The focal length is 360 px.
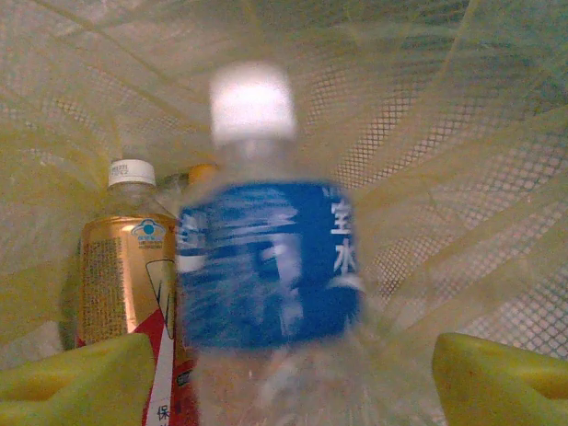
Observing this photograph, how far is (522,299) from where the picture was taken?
0.425ft

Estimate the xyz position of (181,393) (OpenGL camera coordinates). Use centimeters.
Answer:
(-5.6, -9.9, -19.6)

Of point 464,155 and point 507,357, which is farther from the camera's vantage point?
point 464,155

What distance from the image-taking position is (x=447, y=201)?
0.147 metres

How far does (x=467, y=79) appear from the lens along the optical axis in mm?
125

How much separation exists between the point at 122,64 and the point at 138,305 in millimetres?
121

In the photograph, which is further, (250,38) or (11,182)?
(11,182)

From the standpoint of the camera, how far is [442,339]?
8.8 centimetres

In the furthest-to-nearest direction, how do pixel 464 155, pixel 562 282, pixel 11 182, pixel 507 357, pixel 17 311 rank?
pixel 17 311, pixel 11 182, pixel 464 155, pixel 562 282, pixel 507 357

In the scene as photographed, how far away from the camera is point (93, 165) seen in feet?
0.706

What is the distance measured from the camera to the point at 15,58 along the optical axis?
0.124 m

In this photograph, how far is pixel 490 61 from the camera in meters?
0.116

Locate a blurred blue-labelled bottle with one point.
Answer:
[268, 259]

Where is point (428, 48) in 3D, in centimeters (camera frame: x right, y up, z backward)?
(5.0, 5.7, -12.5)

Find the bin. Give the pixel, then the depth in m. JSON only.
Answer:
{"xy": [469, 121], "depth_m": 0.132}

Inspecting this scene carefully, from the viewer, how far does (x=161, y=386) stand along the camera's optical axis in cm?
18.8

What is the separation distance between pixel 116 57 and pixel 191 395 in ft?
0.577

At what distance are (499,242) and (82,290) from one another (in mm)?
210

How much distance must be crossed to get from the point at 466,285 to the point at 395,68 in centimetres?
9.2
